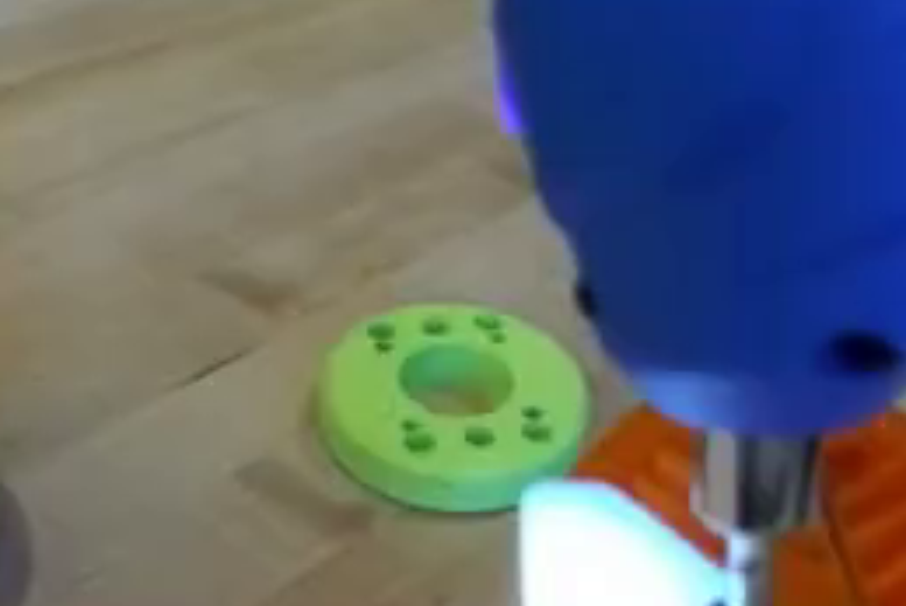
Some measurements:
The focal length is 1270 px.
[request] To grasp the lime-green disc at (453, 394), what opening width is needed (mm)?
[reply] Something like 88 mm.
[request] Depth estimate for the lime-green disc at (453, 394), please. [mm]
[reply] 432 mm, roughly.
